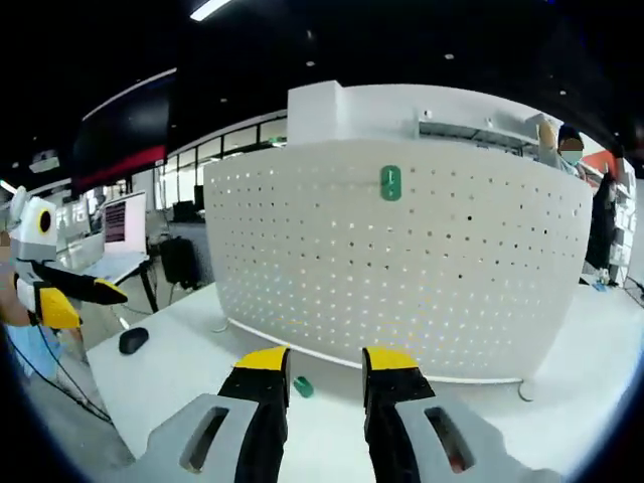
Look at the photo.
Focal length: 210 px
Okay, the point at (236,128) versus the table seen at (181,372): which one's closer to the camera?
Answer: table seen at (181,372)
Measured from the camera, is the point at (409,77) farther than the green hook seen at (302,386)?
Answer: yes
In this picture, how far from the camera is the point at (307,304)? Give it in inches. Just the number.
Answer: 13.9
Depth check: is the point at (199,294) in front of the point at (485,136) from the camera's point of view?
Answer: yes
